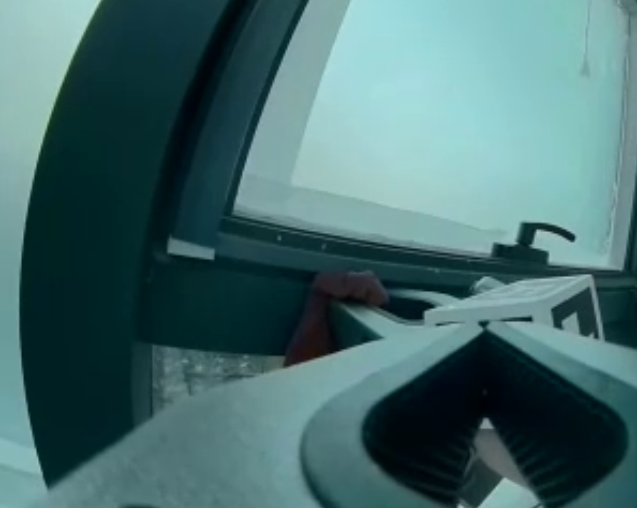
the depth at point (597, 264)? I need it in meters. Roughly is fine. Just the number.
0.54
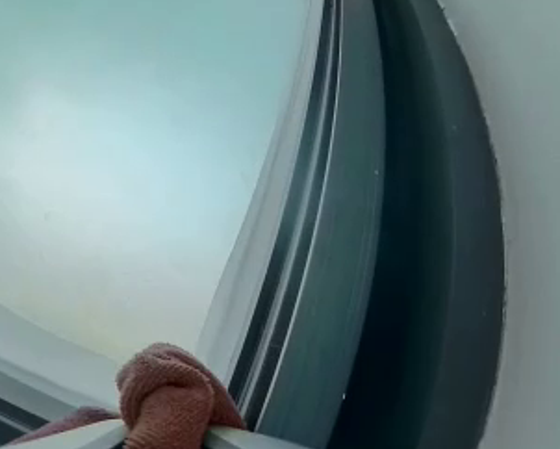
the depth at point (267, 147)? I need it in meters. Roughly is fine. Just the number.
0.24
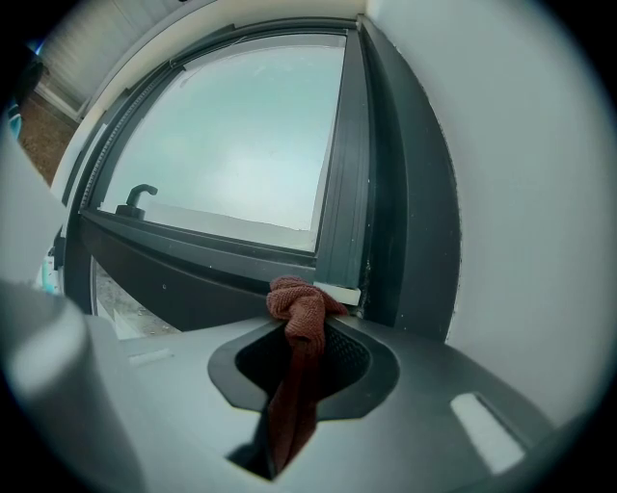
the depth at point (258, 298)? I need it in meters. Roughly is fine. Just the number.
0.12
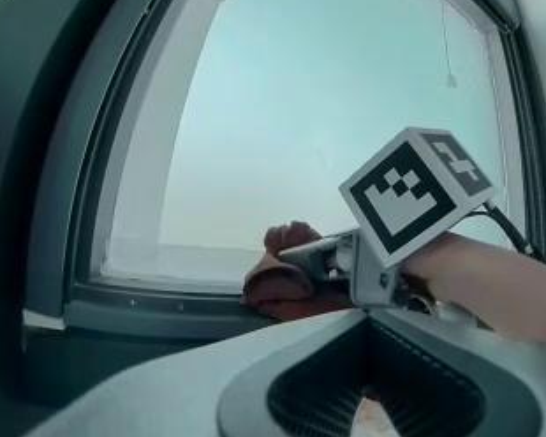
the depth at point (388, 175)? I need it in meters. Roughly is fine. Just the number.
0.15
